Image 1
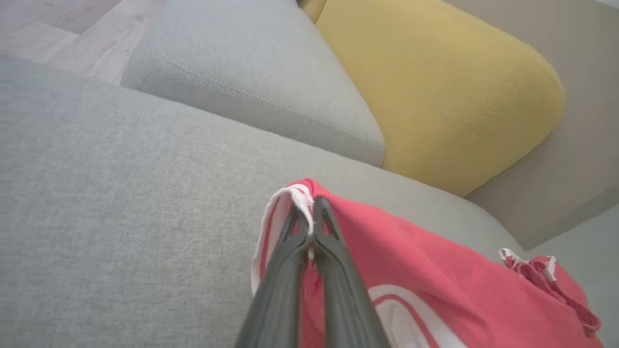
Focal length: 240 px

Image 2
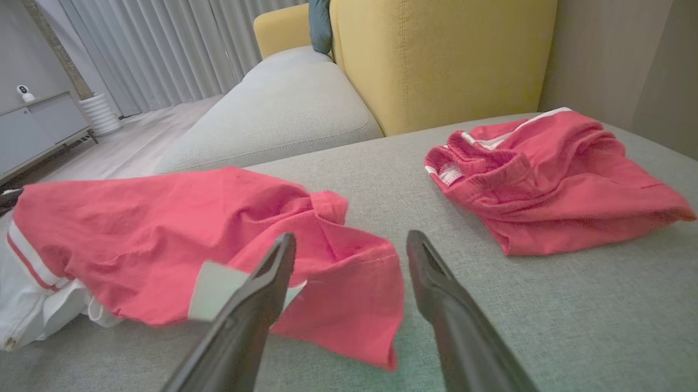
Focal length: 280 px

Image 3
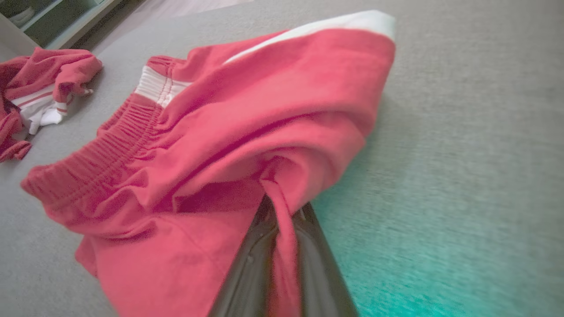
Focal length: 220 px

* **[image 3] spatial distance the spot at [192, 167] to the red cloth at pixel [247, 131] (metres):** 0.030
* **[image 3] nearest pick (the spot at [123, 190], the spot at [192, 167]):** spot at [192, 167]
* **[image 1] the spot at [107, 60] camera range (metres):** 0.755
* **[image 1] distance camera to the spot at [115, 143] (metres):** 0.169
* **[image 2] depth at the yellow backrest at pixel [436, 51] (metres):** 0.499
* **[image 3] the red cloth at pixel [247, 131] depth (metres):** 0.085
